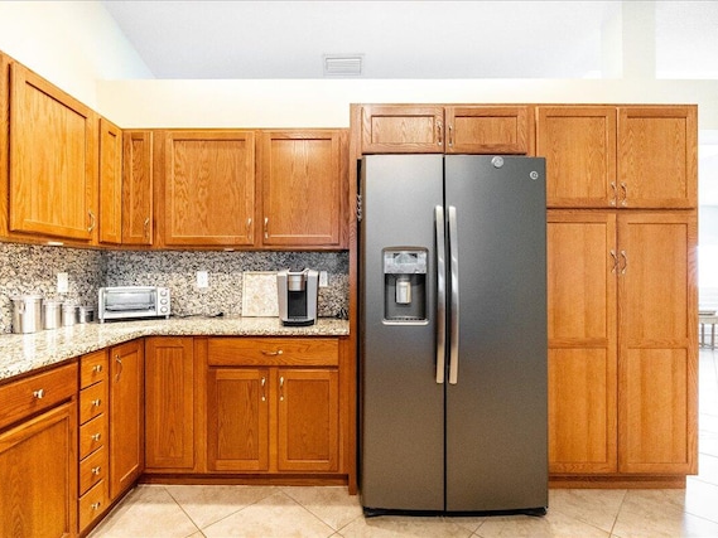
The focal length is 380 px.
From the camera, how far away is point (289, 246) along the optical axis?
2.48 meters

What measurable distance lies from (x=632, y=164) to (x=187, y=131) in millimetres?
2687

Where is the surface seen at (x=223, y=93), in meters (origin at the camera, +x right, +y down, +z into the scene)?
(-0.96, -1.25, 2.69)

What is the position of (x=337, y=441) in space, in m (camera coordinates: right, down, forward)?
(-0.13, 0.98, 2.18)

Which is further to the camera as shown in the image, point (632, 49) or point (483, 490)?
point (632, 49)

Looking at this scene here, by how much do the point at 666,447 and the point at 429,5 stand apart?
3.04 m

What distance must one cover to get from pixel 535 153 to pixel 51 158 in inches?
99.8

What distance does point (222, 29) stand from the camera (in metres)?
2.72

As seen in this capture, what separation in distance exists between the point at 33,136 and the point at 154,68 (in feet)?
6.30

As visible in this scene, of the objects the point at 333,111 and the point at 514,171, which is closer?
the point at 514,171

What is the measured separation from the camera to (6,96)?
1565mm

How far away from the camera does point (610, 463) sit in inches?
87.3

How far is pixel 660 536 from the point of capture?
189cm

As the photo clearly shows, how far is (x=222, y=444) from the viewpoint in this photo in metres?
2.15

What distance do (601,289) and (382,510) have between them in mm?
1694

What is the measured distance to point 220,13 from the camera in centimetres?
257

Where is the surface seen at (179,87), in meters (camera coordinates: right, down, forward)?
(-1.27, -1.29, 2.67)

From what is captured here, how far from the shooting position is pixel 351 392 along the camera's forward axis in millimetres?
2160

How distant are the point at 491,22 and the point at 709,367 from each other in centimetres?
571

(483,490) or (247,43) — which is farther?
(247,43)

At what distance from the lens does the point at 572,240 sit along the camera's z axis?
87.3 inches
